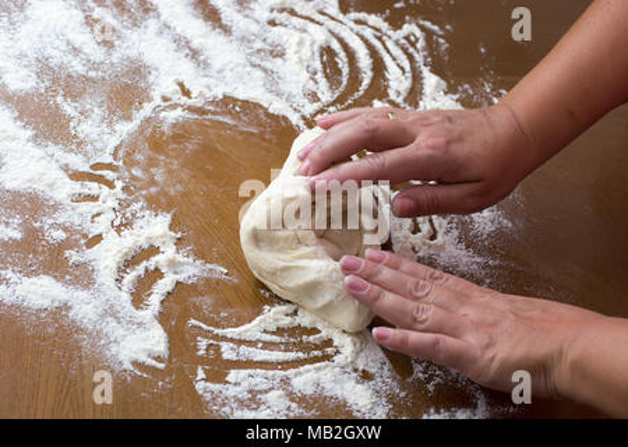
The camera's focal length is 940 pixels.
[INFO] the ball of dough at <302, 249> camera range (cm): 65.6
